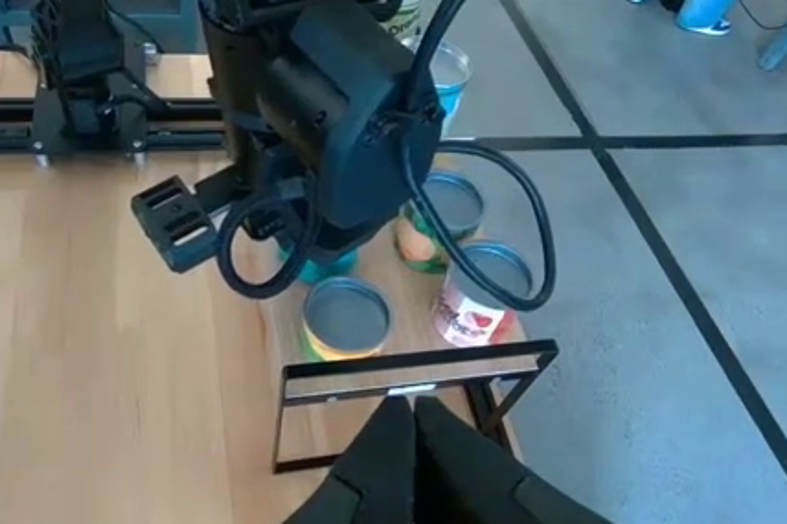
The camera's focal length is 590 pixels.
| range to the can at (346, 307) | 42.0 centimeters |
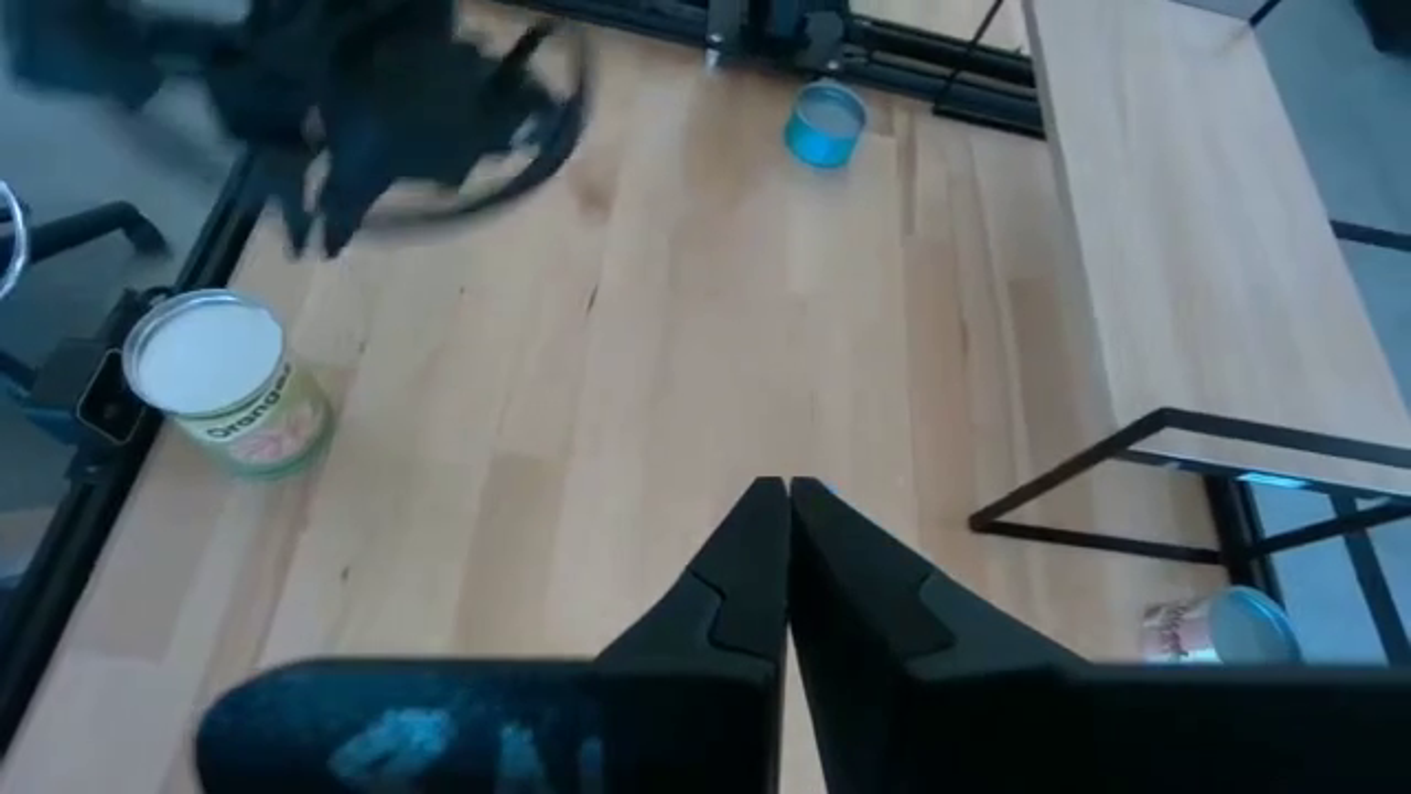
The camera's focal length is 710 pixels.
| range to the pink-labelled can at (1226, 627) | 43.2 centimeters |
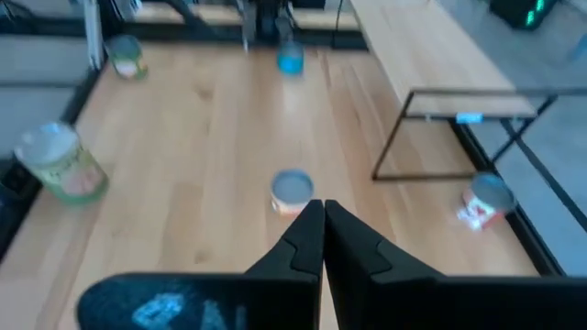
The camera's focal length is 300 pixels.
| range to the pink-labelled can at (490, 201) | 42.0 centimeters |
